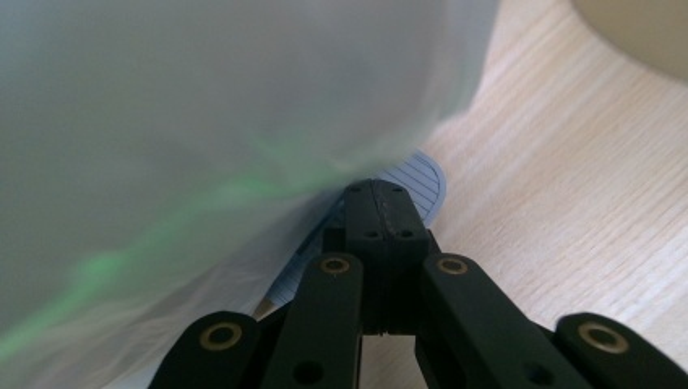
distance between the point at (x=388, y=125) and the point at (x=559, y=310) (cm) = 8.2
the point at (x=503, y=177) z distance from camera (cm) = 11.9
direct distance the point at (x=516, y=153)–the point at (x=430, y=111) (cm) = 3.4
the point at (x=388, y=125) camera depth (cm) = 13.3
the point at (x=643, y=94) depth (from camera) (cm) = 11.9
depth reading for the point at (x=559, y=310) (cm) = 10.3
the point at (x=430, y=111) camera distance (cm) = 13.4
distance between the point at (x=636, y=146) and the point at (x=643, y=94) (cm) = 2.0
